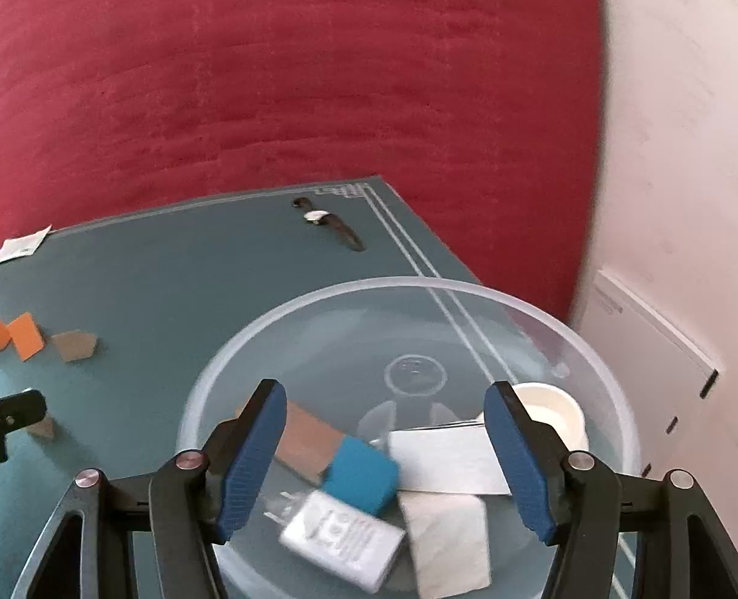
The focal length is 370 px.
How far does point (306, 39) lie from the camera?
0.487m

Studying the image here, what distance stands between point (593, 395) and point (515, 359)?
0.063 meters

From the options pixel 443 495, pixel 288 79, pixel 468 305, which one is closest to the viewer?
pixel 443 495

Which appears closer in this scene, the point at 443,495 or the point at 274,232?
the point at 443,495

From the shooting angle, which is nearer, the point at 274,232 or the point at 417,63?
the point at 274,232

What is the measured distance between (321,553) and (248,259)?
31.1 cm

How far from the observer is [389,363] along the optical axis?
23.9cm

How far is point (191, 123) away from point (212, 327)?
429 mm

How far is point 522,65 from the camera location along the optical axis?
554mm

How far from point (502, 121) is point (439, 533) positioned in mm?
678

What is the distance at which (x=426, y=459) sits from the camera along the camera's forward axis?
15.5cm

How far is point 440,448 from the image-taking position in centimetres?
15.4

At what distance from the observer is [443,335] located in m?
0.258

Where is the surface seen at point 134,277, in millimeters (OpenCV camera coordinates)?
(-258, -22, 354)

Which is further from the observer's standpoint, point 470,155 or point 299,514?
point 470,155

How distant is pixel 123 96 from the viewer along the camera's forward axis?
0.464 m

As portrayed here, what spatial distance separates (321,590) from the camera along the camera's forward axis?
0.120 m

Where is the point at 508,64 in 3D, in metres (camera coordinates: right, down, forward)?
(0.252, -0.427, 0.552)

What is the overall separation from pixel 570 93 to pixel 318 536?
2.669 feet

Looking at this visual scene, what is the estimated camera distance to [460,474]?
0.143m

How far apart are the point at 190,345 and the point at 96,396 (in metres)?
0.086

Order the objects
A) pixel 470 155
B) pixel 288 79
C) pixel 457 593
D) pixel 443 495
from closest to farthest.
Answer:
1. pixel 457 593
2. pixel 443 495
3. pixel 288 79
4. pixel 470 155

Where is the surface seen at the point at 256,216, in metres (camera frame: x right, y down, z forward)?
(-0.151, -0.110, 0.479)
